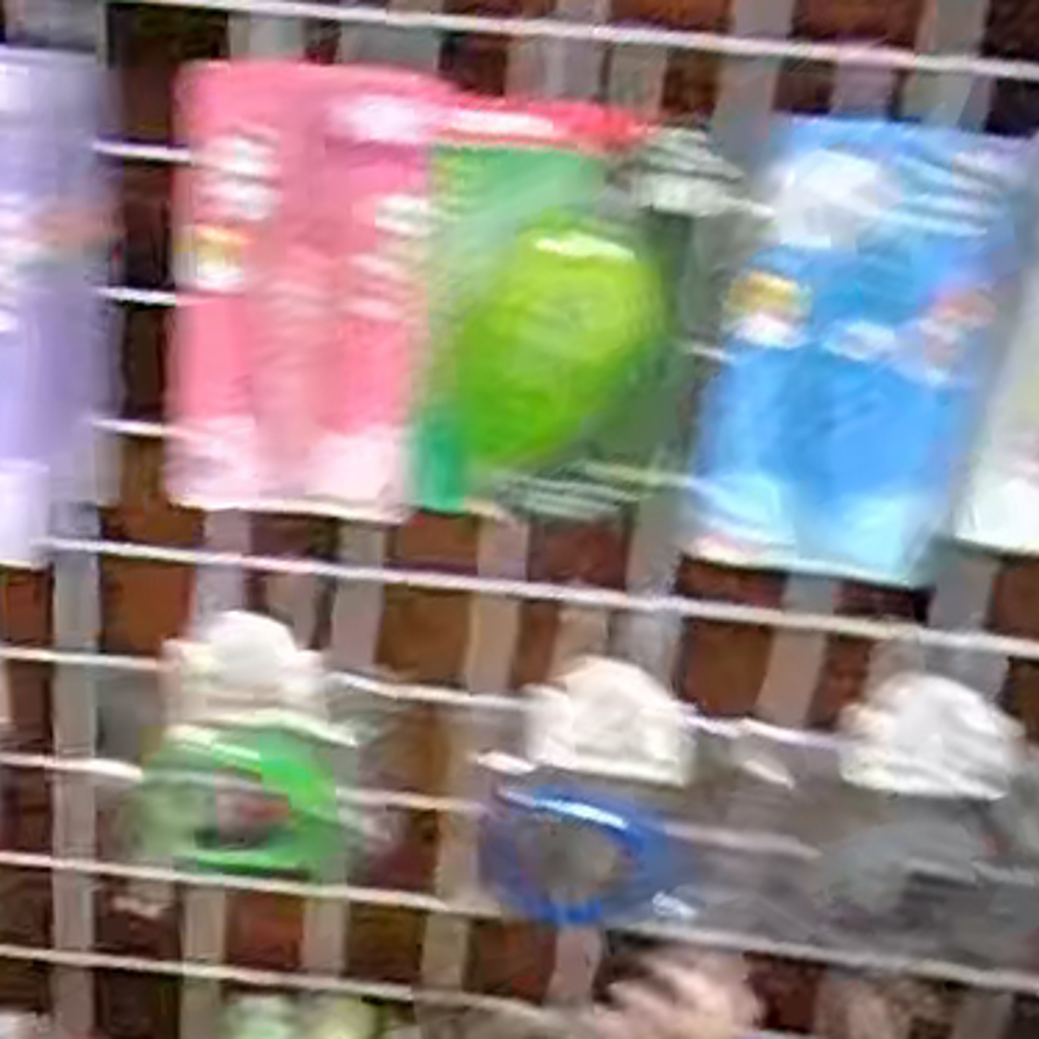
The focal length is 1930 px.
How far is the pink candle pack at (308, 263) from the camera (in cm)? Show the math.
Edge pixels: (314, 63), (282, 512)
Physical size ≈ 14.6 cm
Apparent size = √((314 - 282)² + (512 - 63)²) = 450 px
Depth = focal length × physical size / apparent size = 1930 × 14.6 / 450 = 62.6 cm
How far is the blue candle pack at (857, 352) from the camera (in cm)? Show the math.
Edge pixels: (904, 121), (811, 573)
Physical size ≈ 14.6 cm
Apparent size = √((904 - 811)² + (573 - 121)²) = 461 px
Depth = focal length × physical size / apparent size = 1930 × 14.6 / 461 = 61.1 cm
